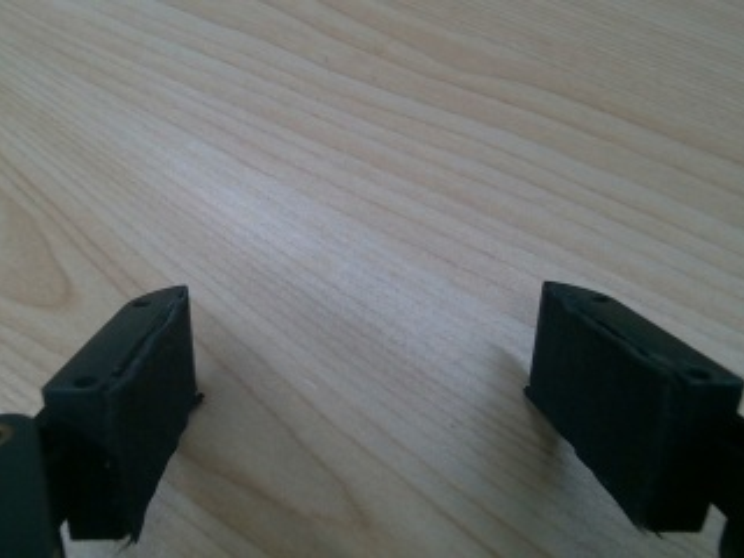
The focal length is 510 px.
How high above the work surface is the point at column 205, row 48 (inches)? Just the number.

0.0

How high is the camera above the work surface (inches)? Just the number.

4.1

